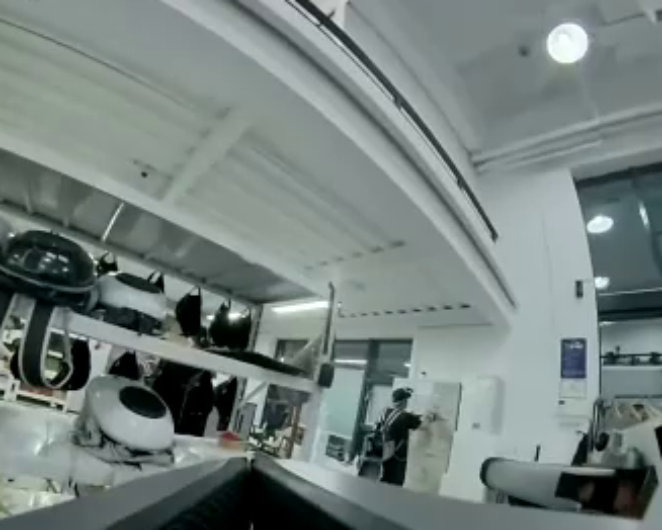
Taking pixel 90,417 as the reference, pixel 515,213 is farther away by 3.57 m.
Taking pixel 448,209 as the reference, pixel 460,81 is farther away by 1.48 m.
Taking pixel 288,49 as the reference, pixel 422,177 is farther away by 0.77 m.
Measured in 3D, the distance from pixel 422,177 to pixel 288,49 is 1.17 m.
